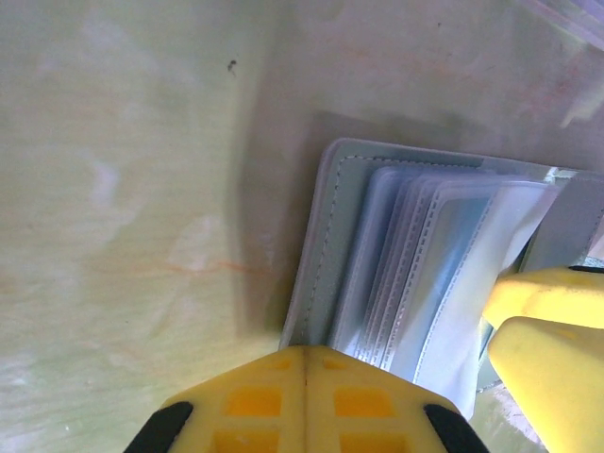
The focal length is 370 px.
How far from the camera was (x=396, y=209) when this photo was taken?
0.086 metres

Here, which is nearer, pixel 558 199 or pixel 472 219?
pixel 472 219

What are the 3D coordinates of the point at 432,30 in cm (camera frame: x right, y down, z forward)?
(3.0, -4.5, 8.4)

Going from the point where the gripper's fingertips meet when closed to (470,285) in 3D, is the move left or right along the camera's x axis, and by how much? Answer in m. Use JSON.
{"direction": "right", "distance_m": 0.050}

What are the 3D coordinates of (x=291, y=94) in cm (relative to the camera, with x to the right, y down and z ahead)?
(-0.2, -2.5, 7.1)

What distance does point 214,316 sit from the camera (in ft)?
0.265

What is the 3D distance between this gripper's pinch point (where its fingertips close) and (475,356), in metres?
0.078

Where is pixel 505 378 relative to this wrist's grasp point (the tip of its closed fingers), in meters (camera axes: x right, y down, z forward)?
(0.056, 0.013, 0.007)

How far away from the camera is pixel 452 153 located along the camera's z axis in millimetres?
101

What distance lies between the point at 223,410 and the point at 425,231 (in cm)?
5.7

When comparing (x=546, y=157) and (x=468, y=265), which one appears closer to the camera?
(x=468, y=265)

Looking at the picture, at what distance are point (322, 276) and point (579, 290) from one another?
0.311 ft

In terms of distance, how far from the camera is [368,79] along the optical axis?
79mm

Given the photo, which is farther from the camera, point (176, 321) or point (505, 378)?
point (505, 378)

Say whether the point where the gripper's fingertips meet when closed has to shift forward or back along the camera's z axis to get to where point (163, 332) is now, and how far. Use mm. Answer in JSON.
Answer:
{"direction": "back", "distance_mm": 20}

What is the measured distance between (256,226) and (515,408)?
24.0 centimetres

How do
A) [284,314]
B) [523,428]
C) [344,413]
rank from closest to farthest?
[344,413] < [284,314] < [523,428]

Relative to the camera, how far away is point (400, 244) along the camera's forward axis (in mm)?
87

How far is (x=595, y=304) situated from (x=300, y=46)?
0.405 feet

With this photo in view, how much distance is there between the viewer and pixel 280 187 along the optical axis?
0.077 m

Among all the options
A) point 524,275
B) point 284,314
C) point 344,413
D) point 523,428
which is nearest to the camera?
point 344,413

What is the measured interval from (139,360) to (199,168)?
4.1 cm

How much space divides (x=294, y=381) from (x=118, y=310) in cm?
3.6

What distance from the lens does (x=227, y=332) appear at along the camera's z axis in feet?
0.276

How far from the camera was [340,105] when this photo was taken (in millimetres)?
78

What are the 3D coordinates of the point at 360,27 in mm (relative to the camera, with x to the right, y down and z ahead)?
(12, -40, 74)

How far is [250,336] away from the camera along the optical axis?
0.088 meters
